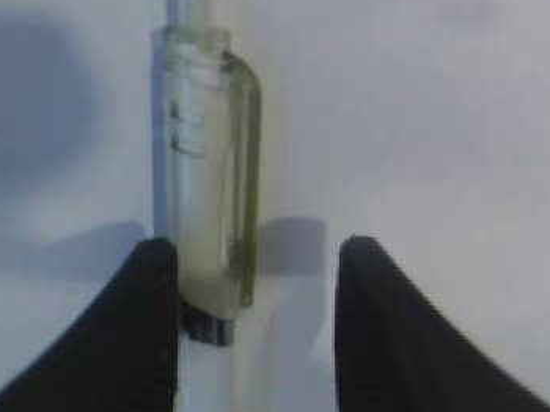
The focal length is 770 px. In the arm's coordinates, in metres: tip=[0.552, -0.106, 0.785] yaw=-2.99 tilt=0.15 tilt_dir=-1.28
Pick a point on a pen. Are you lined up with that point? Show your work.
Pen: at (205, 180)
Going straight down, the gripper lands at: (257, 270)
Gap right in the picture ≈ -0.008 m
Gap up in the picture ≈ 0.017 m
Picture right, in the arm's axes = (cos(yaw), sin(yaw)) = (cos(-2.99), sin(-2.99)) = (-0.989, -0.151)
Picture up, in the arm's axes = (-sin(yaw), cos(yaw)) = (0.151, -0.989)
Move = gap right × picture right + gap up × picture up = -0.008 × (-0.989, -0.151) + 0.017 × (0.151, -0.989) = (0.010, -0.016) m
Goal = tip + move = (0.552, -0.106) + (0.010, -0.016) = (0.562, -0.122) m
Length of the move = √(0.010² + (-0.016)²) = 0.019 m
Lined up (within 0.02 m)? 0.019 < 0.02, so yes
